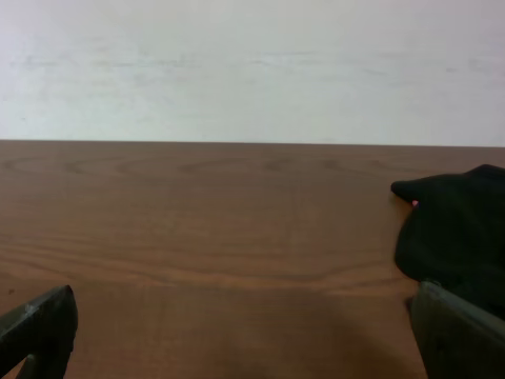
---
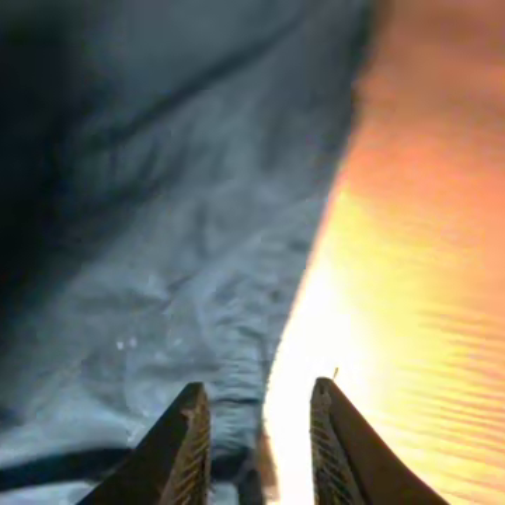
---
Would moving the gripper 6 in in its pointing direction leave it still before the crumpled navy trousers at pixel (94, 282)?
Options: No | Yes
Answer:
No
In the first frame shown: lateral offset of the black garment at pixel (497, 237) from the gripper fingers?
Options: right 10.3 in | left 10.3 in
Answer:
right 10.3 in
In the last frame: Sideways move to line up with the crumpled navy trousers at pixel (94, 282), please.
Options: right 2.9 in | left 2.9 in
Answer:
left 2.9 in
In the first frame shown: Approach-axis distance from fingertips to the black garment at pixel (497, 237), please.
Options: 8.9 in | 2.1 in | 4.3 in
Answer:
8.9 in
